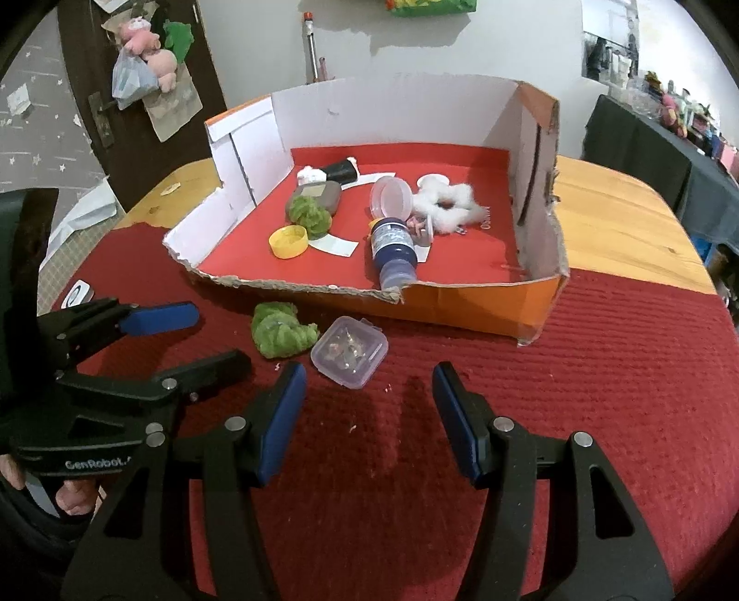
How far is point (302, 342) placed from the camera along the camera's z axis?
15.0 centimetres

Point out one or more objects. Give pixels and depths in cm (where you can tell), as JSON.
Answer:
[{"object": "box", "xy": [467, 310], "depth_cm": 12.6}, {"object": "clear case", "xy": [350, 352]}]

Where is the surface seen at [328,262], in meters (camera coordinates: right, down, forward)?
(-0.028, -0.024, 0.205)

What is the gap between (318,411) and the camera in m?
0.14

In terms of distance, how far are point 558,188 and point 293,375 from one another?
319 millimetres

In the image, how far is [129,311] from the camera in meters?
0.13

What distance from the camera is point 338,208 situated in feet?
0.84

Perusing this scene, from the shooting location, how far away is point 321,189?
0.812 ft

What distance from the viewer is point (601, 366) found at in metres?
0.12

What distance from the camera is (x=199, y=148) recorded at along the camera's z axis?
114.1 cm

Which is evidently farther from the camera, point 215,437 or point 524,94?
point 524,94

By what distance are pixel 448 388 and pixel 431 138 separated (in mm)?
260

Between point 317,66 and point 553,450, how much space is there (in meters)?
1.36

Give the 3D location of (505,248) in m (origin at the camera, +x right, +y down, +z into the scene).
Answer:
(0.100, -0.033, 0.186)

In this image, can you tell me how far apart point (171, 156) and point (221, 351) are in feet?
4.43

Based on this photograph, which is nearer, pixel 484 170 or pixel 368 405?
pixel 368 405

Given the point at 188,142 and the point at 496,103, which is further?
the point at 188,142

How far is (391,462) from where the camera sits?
0.386ft
